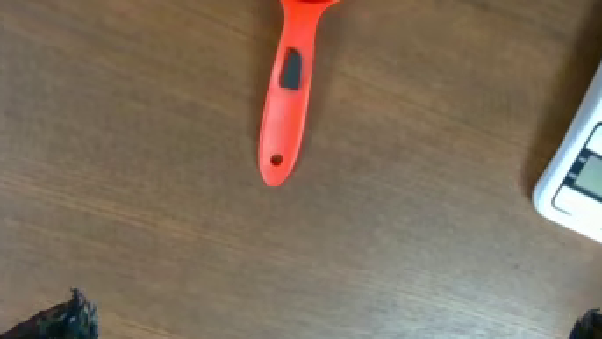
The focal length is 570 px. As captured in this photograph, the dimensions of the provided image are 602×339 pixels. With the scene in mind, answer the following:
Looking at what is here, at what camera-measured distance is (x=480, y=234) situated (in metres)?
0.331

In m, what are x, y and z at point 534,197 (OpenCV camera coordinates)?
(0.136, 0.016, 0.323)

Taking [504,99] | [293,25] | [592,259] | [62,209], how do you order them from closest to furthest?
[293,25], [62,209], [504,99], [592,259]

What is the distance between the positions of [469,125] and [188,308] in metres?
0.183

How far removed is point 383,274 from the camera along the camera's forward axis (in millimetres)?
327

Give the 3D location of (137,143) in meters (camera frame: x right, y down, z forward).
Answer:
(-0.081, -0.014, 0.291)

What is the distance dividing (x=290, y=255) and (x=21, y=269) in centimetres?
13.5

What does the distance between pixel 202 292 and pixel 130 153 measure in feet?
0.273

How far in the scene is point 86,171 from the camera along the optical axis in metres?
0.291

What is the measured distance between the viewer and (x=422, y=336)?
339 millimetres

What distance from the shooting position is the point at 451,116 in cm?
31.3

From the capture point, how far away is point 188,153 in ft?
0.972

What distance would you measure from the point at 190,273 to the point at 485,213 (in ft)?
0.555

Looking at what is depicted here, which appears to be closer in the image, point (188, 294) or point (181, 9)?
point (181, 9)

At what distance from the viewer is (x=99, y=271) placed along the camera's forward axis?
30.3 centimetres

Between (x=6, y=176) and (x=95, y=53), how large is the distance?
2.90 inches

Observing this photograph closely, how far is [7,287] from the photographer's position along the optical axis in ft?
0.976

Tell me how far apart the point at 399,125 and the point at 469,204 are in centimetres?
6.4

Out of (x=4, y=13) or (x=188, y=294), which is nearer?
(x=4, y=13)

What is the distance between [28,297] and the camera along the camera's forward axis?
0.986ft

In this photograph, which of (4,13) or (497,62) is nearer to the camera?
(4,13)

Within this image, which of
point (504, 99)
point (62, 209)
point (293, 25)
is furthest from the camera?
point (504, 99)

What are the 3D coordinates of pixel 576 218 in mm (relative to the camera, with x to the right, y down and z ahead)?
(160, 29, 322)
